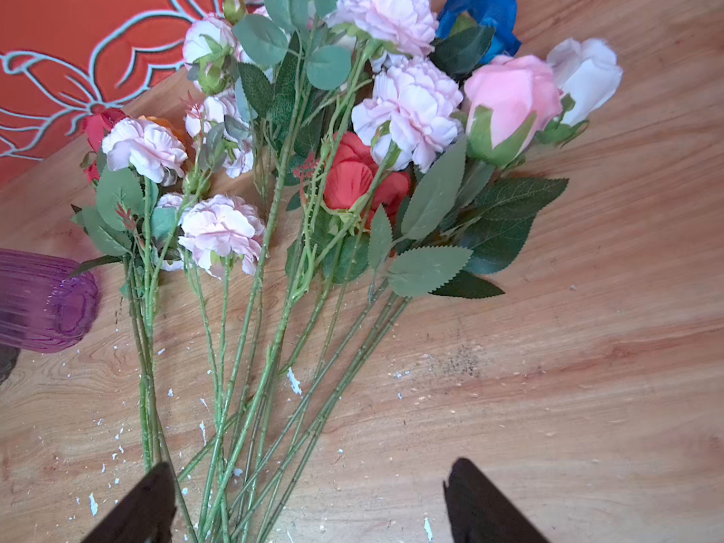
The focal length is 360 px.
**What's the distance to the spot at pixel (143, 396) from the camera position in cm? Reply in plain English.**
The depth is 31.2 cm.

**Need depth of the spot at pixel (683, 91) from the camera. Give it in cm. Reply in plain English.**
Its depth is about 27.5 cm.

**Okay, how far behind the spot at pixel (110, 160) does the spot at pixel (8, 454) sit in cm? Reply in plain English.**
That's about 6.9 cm.

**i need the depth for the spot at pixel (598, 6)
Give it in cm. Reply in plain English.**
I'd estimate 30.8 cm.

**From the camera, how far is the spot at pixel (113, 212) in cm? Reply in plain English.**
It's about 32.1 cm away.

